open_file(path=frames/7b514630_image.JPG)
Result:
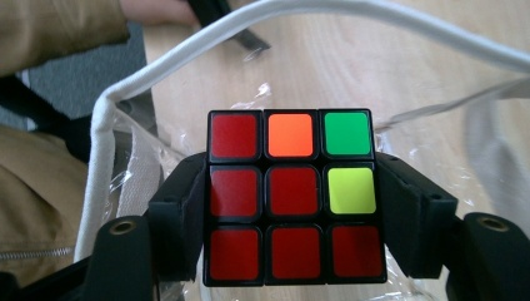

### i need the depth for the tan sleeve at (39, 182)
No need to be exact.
0.30 meters

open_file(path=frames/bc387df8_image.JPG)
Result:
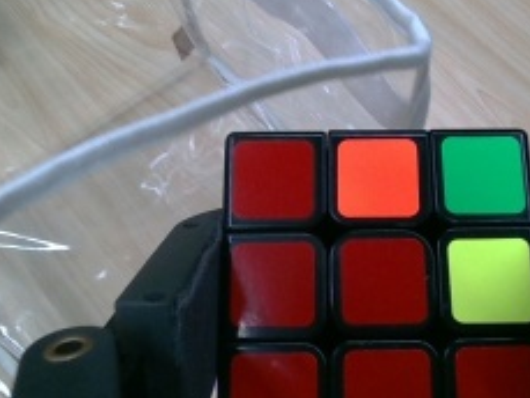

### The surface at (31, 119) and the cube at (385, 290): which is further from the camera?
the surface at (31, 119)

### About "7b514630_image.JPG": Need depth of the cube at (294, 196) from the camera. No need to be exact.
0.09 meters

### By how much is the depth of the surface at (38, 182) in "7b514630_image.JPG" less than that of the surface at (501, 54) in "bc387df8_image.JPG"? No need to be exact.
0.11 meters

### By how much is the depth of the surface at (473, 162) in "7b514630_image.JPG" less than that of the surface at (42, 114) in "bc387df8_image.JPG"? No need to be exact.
0.07 meters

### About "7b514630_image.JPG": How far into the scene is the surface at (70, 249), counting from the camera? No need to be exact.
0.30 meters

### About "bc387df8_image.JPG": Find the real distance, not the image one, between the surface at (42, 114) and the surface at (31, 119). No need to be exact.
0.01 meters

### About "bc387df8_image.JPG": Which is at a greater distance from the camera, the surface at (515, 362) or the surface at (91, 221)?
the surface at (91, 221)

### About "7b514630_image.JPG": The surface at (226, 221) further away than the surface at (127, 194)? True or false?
false

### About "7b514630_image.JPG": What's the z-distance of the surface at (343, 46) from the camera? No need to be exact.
0.35 meters

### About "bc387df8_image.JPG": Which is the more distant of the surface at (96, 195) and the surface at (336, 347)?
the surface at (96, 195)

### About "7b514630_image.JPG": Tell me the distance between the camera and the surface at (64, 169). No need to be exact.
0.32 meters

